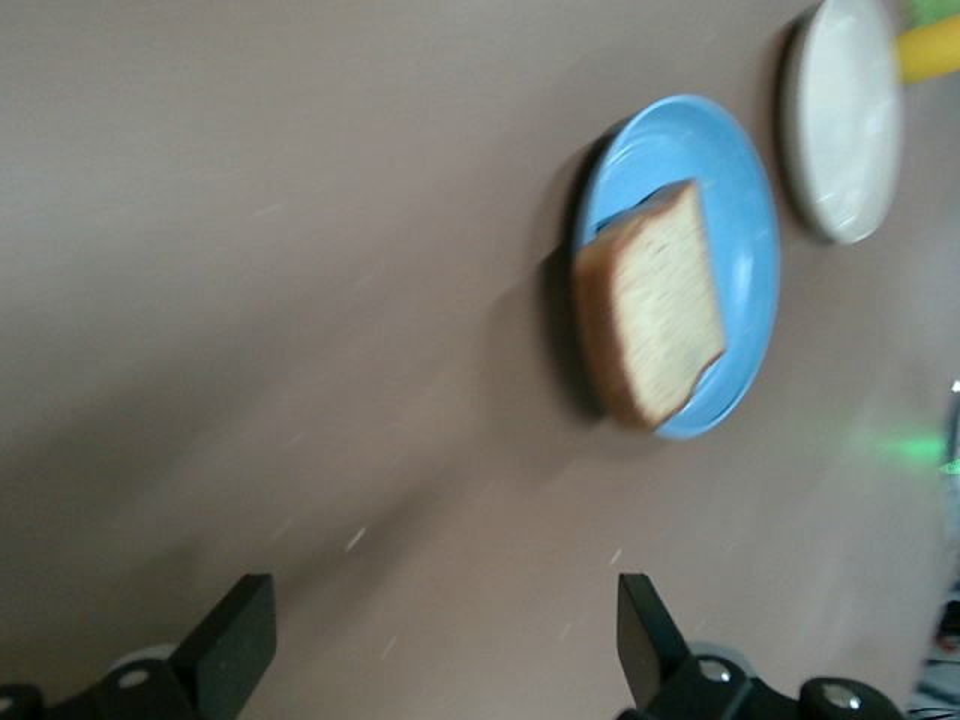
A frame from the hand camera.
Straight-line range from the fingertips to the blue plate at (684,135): 30.5 centimeters.
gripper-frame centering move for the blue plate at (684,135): Right by 13.1 centimeters, up by 18.5 centimeters.
